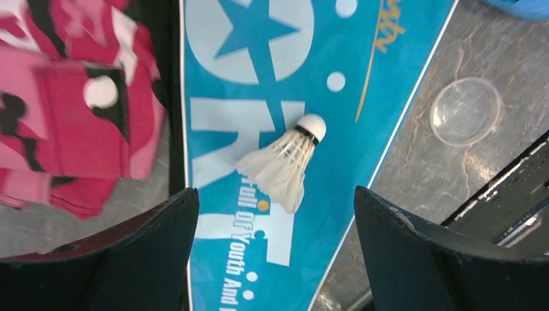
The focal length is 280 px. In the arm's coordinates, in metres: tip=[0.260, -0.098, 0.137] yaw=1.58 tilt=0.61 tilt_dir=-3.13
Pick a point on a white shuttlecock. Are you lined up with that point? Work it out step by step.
White shuttlecock: pixel (273, 165)
Spot straight below the gripper: (275, 151)
Gap right in the image ≈ -0.002 m
Gap up in the image ≈ -0.009 m
Image right, in the arm's axes = (cos(yaw), sin(yaw)) = (cos(1.58), sin(1.58)) = (-0.009, 1.000)
Image up, in the arm's axes = (-sin(yaw), cos(yaw)) = (-1.000, -0.009)
Move = gap right * image right + gap up * image up = -0.002 * (-0.009, 1.000) + (-0.009) * (-1.000, -0.009) = (0.009, -0.002) m
Goal = tip + move = (0.260, -0.098) + (0.009, -0.002) = (0.269, -0.100) m
Length of the move = sqrt(0.009^2 + (-0.002)^2) = 0.009 m
Lined up (within 0.02 m)? 0.009 < 0.02, so yes
